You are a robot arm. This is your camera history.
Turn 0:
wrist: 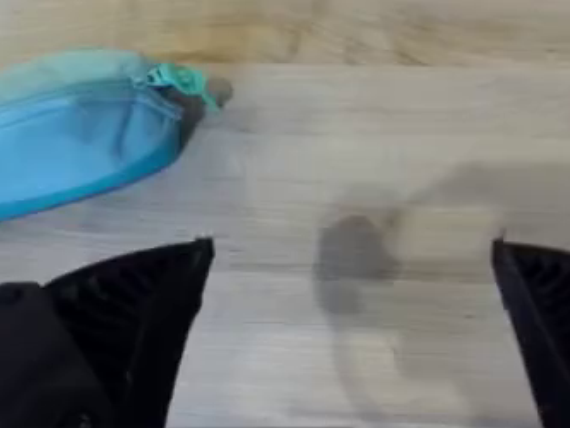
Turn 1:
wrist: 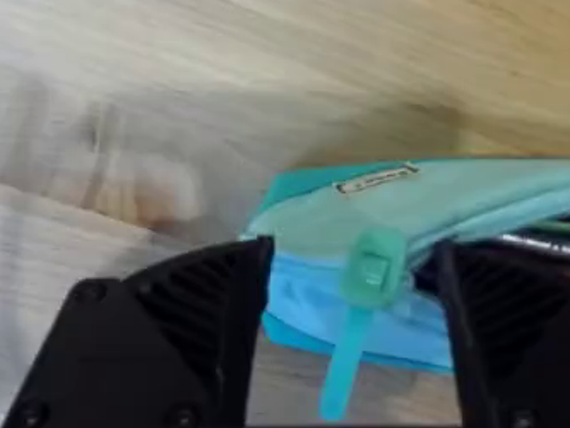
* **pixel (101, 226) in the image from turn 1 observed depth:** 10.8 in
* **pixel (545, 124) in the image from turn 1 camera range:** 11.6 in
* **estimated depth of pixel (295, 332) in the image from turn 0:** 16.0 in
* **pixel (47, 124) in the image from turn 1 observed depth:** 10.6 in
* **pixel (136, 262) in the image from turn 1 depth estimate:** 10.9 in
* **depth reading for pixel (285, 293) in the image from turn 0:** 16.0 in
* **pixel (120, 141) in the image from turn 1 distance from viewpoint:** 10.8 in
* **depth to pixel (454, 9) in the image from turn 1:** 11.2 in
